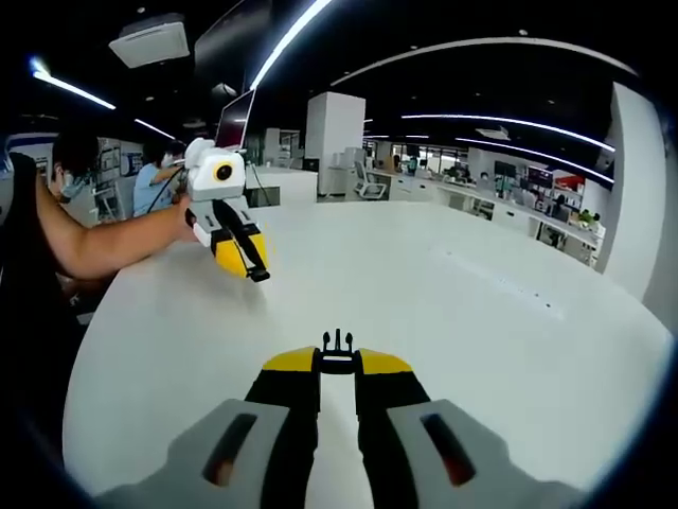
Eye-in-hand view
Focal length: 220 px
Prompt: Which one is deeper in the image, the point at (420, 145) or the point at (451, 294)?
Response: The point at (420, 145).

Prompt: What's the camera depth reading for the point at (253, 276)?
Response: 0.7 feet.

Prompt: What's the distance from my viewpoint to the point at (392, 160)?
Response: 11.8 feet.

